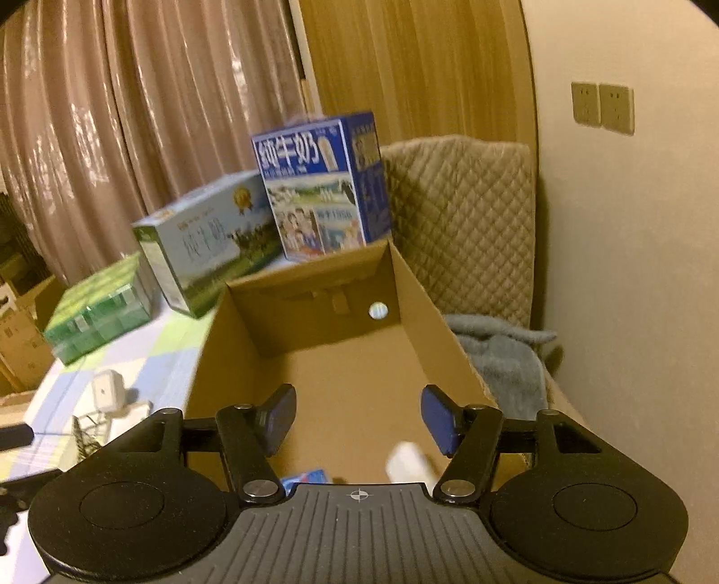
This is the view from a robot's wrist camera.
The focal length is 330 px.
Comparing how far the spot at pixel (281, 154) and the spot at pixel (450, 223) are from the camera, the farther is the spot at pixel (450, 223).
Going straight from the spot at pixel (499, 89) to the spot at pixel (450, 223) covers 13.6 inches.
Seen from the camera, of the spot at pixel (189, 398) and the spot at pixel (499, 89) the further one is the spot at pixel (499, 89).
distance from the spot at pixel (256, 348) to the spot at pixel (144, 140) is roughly 53.4 inches
